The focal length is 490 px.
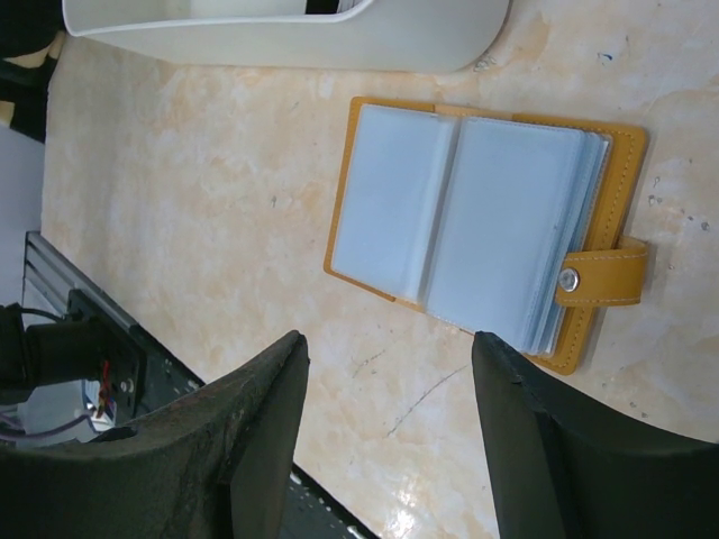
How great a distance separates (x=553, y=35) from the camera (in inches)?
7.94

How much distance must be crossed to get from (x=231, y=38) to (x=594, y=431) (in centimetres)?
26.2

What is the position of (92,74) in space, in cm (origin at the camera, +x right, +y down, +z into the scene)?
(-29.5, -21.7, 56.7)

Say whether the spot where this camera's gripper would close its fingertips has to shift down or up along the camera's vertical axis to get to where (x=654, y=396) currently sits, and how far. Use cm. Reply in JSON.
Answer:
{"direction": "down", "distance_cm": 2.8}

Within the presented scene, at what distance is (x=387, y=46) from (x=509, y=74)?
5.7 cm

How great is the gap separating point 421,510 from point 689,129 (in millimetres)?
223

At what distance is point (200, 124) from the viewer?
1.336 ft

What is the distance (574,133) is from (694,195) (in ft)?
0.16

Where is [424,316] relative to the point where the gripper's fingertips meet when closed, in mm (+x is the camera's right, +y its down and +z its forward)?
(24, 3, 106)

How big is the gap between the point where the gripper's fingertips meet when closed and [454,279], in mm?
86

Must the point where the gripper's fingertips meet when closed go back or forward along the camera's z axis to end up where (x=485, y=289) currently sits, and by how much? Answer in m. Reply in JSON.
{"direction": "forward", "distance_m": 0.064}

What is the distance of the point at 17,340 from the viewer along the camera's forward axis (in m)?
0.48

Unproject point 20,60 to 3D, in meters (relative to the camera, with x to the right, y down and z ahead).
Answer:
(-0.396, -0.246, 0.606)

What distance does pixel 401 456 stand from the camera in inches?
10.58

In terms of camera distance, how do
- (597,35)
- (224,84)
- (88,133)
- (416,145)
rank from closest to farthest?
(597,35) < (416,145) < (224,84) < (88,133)

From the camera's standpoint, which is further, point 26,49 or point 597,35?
point 26,49

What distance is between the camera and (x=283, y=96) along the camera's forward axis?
13.03 inches

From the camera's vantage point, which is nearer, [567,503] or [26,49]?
[567,503]

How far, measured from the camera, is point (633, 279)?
171 mm

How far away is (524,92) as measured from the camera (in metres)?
0.21

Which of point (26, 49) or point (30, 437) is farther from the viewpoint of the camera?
point (30, 437)

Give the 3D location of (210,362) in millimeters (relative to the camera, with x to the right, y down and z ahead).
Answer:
(-121, 76, 410)

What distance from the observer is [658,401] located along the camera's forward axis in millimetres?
176

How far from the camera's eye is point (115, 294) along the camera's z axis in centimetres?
54.3

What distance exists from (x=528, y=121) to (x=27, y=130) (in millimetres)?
726

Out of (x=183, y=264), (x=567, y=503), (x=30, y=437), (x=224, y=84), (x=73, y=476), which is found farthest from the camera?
(x=30, y=437)

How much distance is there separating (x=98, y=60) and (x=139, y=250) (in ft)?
0.76
